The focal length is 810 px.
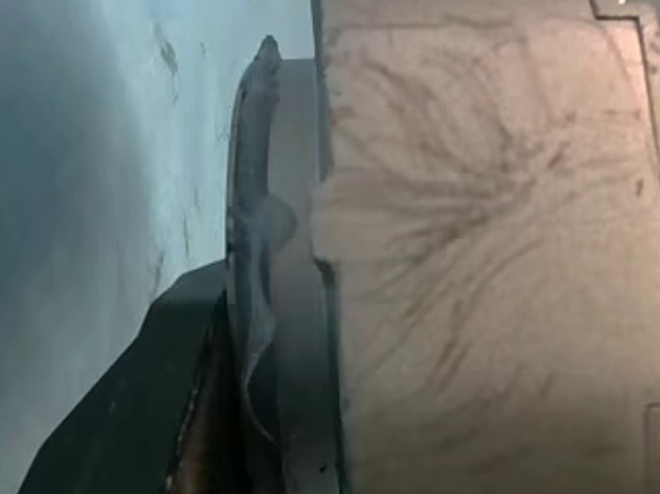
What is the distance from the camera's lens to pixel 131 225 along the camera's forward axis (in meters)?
0.17

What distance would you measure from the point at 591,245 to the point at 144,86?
5.43 inches

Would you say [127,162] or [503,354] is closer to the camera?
[503,354]

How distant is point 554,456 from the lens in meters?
0.06

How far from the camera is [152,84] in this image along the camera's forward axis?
0.19 metres

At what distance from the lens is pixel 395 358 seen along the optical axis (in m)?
0.07

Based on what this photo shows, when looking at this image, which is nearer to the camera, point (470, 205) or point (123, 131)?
point (470, 205)

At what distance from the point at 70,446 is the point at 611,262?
0.158 ft

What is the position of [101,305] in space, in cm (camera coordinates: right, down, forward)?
(-4.4, 1.1, 15.9)

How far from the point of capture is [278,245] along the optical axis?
0.07 metres

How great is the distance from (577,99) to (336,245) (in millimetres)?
24

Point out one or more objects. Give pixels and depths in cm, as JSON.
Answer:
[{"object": "lid", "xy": [511, 329], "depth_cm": 6.5}]

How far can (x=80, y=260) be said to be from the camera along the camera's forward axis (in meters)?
0.15

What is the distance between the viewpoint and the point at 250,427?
7.8cm

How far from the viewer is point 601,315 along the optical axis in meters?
0.06

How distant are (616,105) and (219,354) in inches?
1.72

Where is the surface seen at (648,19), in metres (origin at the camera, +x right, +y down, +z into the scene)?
(0.029, -0.021, 0.071)
